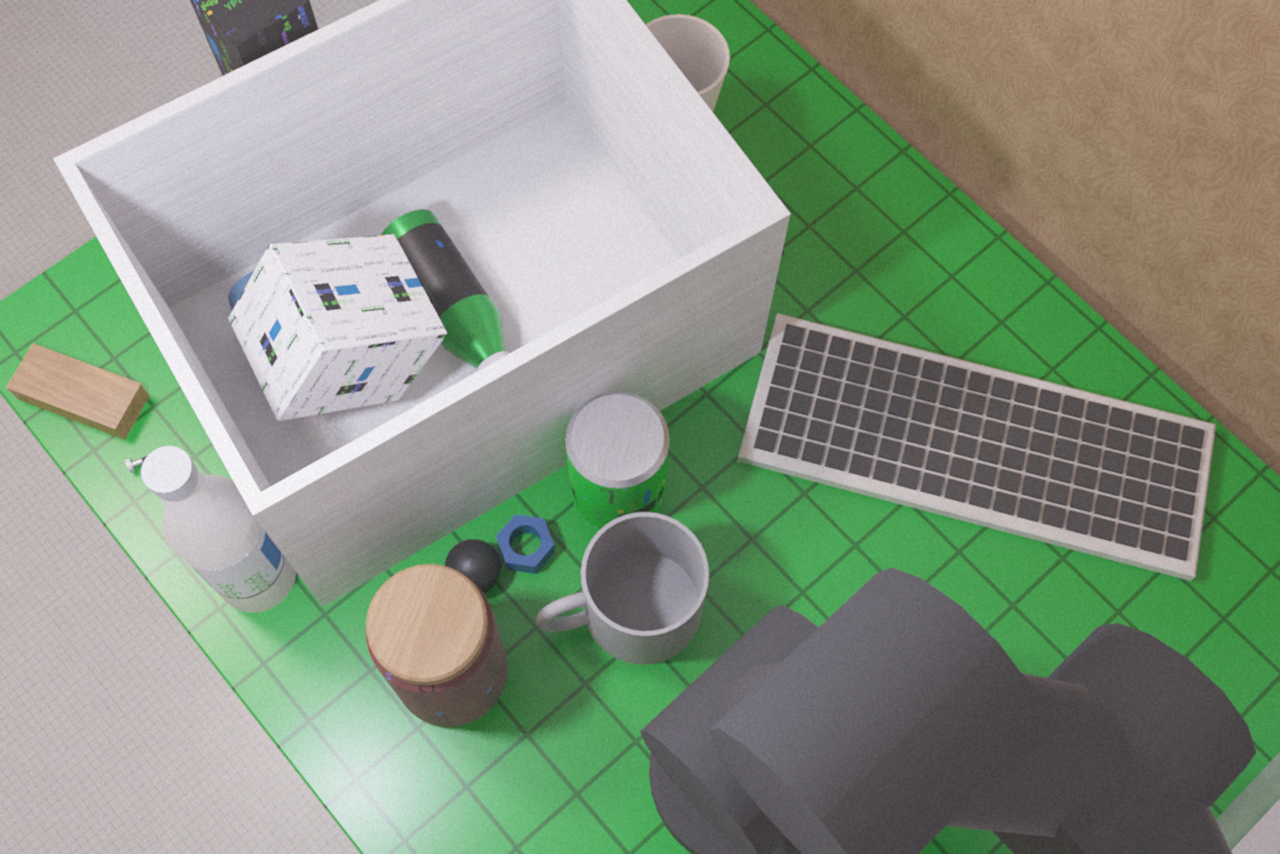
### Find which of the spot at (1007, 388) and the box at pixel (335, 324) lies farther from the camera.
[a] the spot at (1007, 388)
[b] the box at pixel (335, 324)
[a] the spot at (1007, 388)

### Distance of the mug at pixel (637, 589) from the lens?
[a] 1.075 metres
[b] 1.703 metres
[a] 1.075 metres

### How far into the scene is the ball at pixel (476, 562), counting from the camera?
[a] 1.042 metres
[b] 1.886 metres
[a] 1.042 metres

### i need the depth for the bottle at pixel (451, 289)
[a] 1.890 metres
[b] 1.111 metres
[b] 1.111 metres

